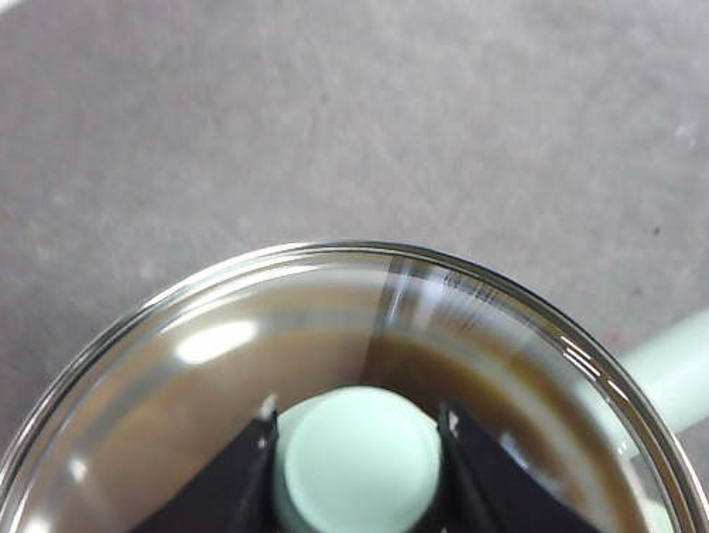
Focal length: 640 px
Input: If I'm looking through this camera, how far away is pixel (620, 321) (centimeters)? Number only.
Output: 35.9
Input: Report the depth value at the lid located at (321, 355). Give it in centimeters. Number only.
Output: 17.4
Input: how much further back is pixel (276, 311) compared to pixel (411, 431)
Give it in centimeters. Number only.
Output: 6.5
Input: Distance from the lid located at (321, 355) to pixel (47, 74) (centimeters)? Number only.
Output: 41.5
